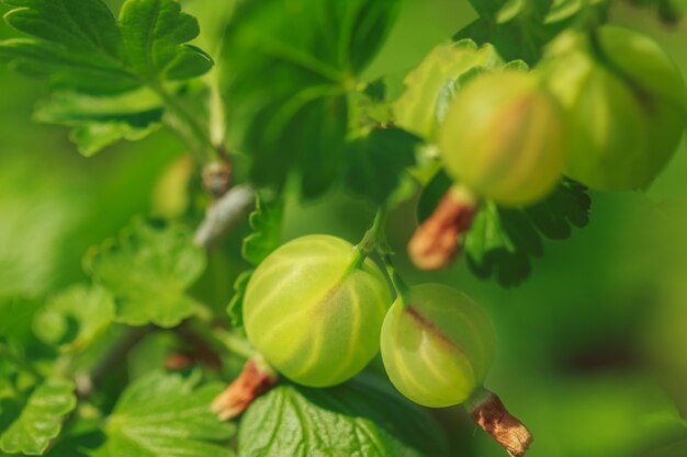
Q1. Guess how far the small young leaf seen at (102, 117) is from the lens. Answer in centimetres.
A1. approximately 16.3 cm

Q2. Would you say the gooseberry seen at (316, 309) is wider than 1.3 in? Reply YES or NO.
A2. NO

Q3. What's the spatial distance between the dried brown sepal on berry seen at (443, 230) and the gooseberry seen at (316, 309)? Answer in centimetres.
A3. approximately 2.2 cm

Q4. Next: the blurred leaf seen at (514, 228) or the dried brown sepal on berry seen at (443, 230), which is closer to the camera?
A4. the dried brown sepal on berry

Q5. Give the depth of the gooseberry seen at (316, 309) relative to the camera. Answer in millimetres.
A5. approximately 132 mm

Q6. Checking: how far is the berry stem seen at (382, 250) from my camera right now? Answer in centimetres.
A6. approximately 13.6 cm

